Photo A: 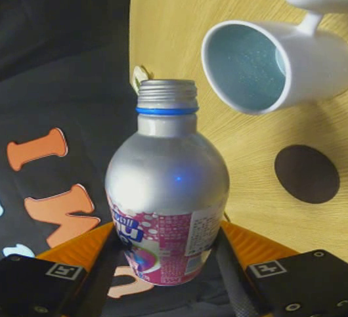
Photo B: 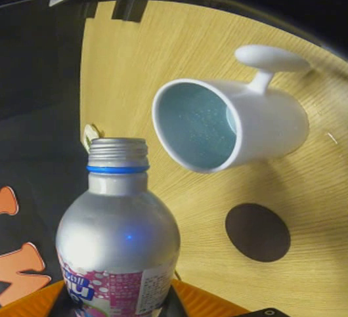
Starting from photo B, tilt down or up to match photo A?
Down.
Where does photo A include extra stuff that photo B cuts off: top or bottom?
Bottom.
